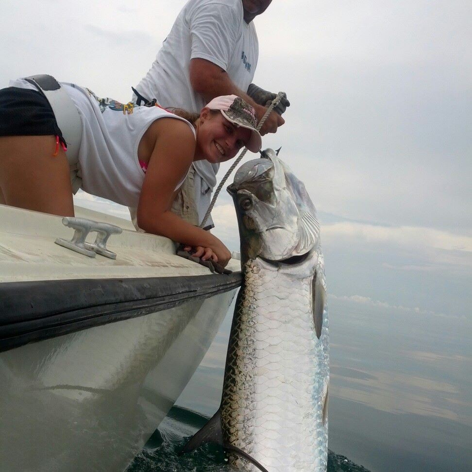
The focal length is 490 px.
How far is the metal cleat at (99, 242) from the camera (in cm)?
132.2
